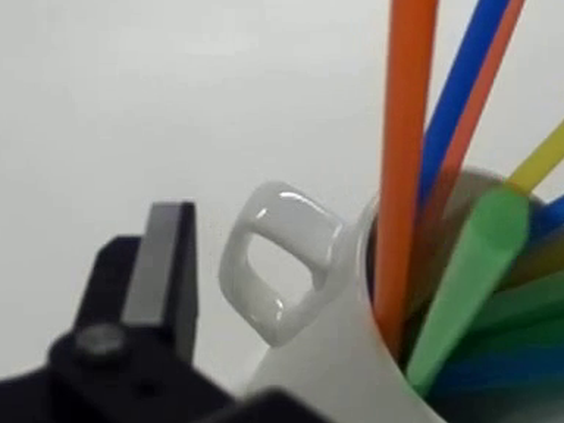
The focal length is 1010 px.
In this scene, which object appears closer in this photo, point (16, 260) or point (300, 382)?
point (300, 382)

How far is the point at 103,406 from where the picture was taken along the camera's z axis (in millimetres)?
105

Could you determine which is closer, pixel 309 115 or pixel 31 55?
pixel 31 55

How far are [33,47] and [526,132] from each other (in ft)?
0.778

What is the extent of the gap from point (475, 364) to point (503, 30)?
100 millimetres

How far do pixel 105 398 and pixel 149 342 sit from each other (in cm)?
1.1

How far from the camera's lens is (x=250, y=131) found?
414 millimetres

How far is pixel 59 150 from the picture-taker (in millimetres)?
371

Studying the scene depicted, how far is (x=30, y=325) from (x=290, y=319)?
8.7cm

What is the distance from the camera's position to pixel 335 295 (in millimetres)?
281

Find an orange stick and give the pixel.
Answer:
[413,100]

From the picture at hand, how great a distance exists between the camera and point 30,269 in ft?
1.134

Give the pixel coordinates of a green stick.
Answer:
[475,278]

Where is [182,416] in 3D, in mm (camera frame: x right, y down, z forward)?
(-10, 20, 102)

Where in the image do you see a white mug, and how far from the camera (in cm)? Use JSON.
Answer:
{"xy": [340, 388], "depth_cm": 28.3}

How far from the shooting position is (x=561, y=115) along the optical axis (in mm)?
500

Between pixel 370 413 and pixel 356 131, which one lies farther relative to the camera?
pixel 356 131

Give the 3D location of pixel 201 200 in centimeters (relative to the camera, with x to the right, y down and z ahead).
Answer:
(-3.1, -0.5, 38.8)

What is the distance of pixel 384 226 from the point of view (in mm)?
235

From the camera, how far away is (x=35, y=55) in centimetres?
38.7
